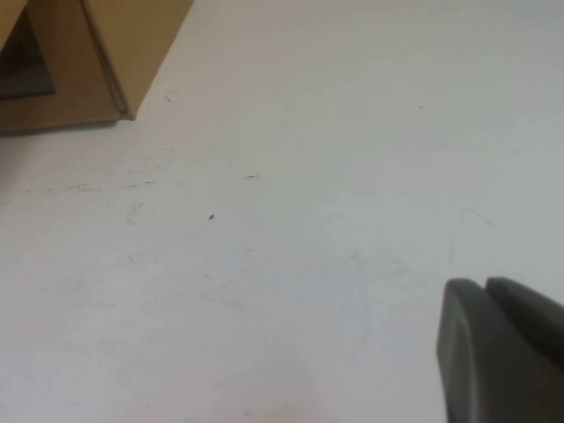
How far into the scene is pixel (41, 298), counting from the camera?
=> About 330 mm
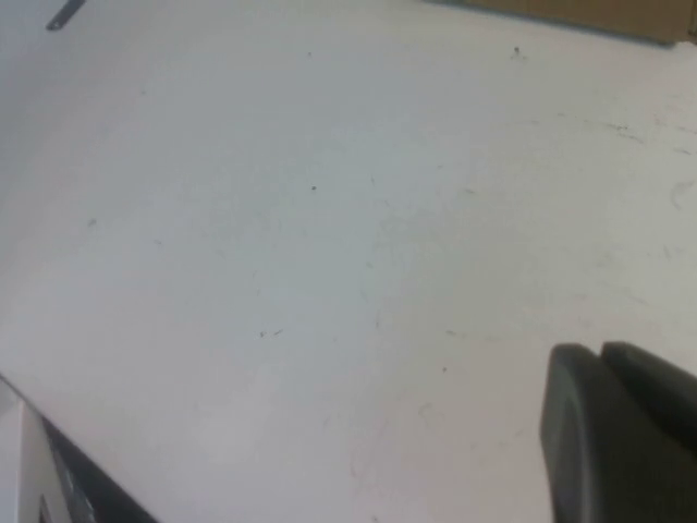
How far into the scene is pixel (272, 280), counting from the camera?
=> About 468 mm
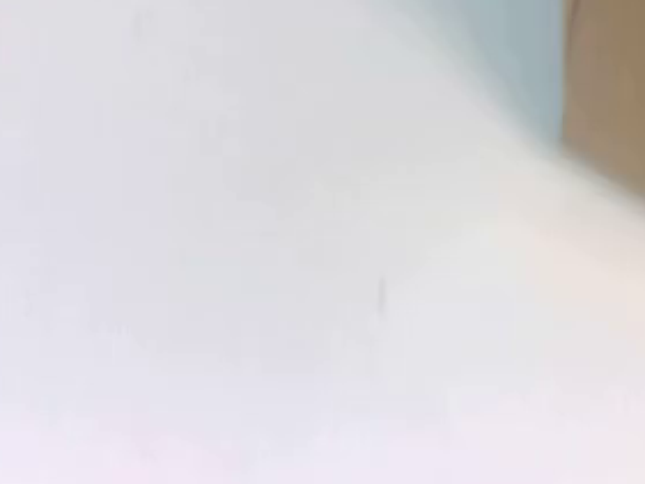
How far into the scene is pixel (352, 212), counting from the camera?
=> About 561 mm
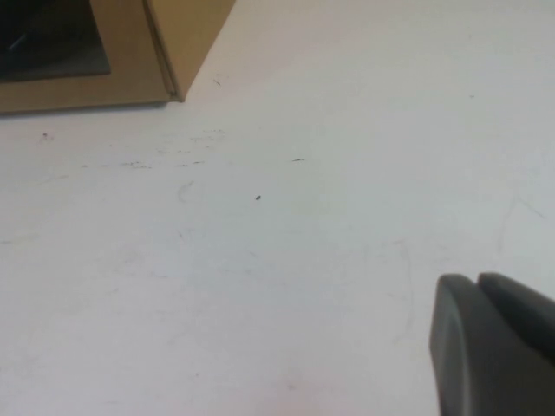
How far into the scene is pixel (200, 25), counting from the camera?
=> About 547 mm
